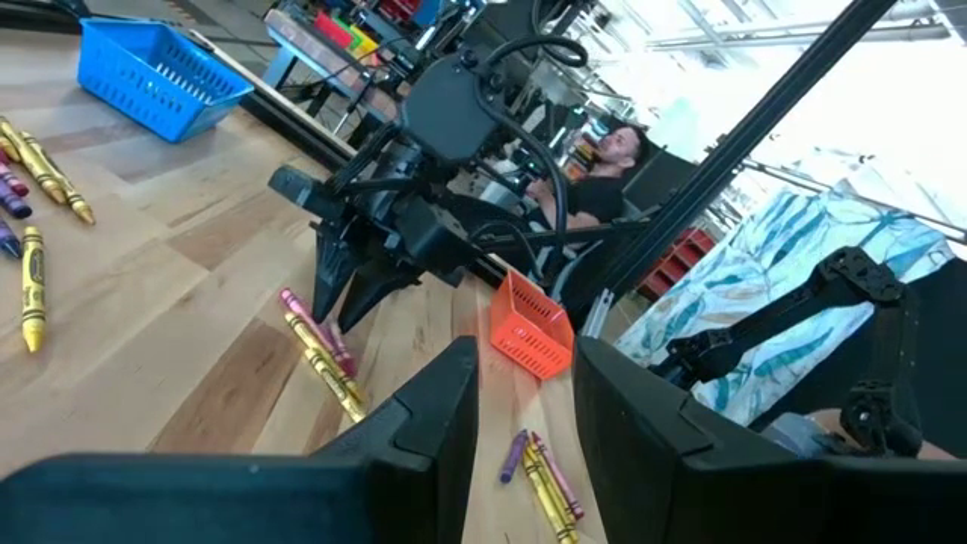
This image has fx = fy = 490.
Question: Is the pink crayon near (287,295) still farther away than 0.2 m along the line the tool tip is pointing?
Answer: yes

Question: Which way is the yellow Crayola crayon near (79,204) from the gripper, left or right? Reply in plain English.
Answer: Measured against the claw, the yellow Crayola crayon near (79,204) lies left.

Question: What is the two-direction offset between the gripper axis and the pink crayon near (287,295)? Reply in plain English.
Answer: The alignment correction needed for the pink crayon near (287,295) in the end effector's frame is 0.177 m left and 0.098 m down.

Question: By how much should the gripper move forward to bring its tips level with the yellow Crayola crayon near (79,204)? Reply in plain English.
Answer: To be level with the yellow Crayola crayon near (79,204), the gripper must still advance 0.220 m.

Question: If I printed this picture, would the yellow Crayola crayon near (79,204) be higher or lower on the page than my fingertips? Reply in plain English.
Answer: In the picture, the yellow Crayola crayon near (79,204) appears higher than the fingertips.

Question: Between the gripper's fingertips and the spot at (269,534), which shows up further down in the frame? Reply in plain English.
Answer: In the frame, the spot at (269,534) appears further down.

